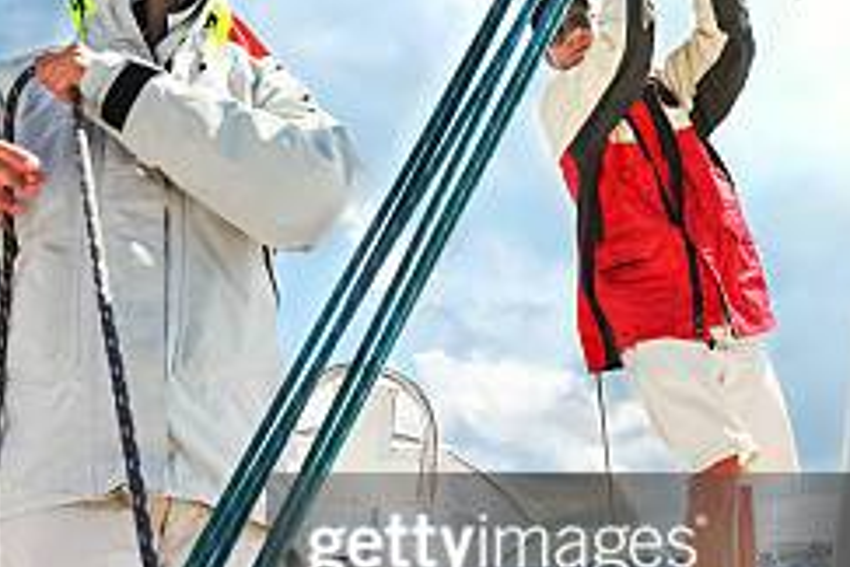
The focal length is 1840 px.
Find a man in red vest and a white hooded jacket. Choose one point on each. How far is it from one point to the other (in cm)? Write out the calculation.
Man in red vest: pixel (680, 274), depth ≈ 417.6 cm
White hooded jacket: pixel (162, 243), depth ≈ 246.1 cm
Offset in the image plane ≈ 92.8 cm
Depth offset = 417.6 - 246.1 = 171.5 cm
Distance = √(offset in the image plane² + depth offset²) = √(92.8² + 171.5²) = 195.0 cm
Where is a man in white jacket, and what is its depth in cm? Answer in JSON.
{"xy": [71, 505], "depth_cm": 231.3}
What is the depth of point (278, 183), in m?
2.436
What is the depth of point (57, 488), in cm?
230.6
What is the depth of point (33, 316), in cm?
242.5
